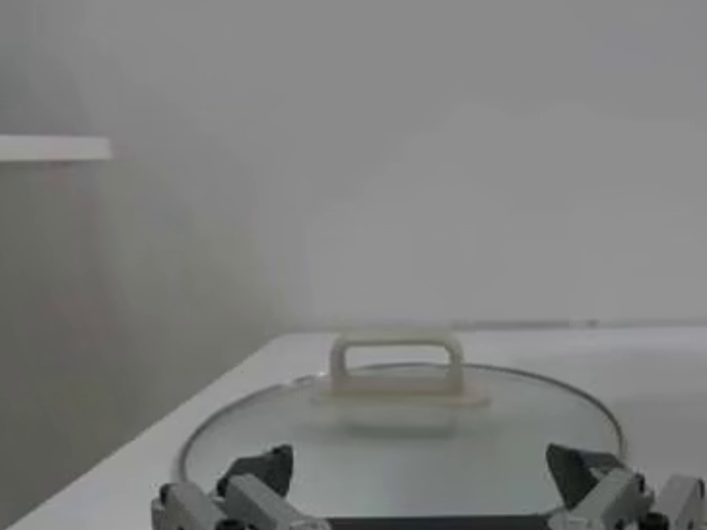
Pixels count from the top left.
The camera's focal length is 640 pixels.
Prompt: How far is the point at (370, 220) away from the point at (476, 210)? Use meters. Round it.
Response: ~0.12 m

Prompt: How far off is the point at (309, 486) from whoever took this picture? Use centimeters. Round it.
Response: About 35 cm from the camera.

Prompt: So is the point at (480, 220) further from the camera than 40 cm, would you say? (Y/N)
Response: Y

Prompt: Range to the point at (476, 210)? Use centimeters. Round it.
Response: The point at (476, 210) sits about 67 cm away.

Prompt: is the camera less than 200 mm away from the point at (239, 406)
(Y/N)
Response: N

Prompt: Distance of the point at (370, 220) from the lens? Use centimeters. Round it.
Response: Depth: 70 cm.

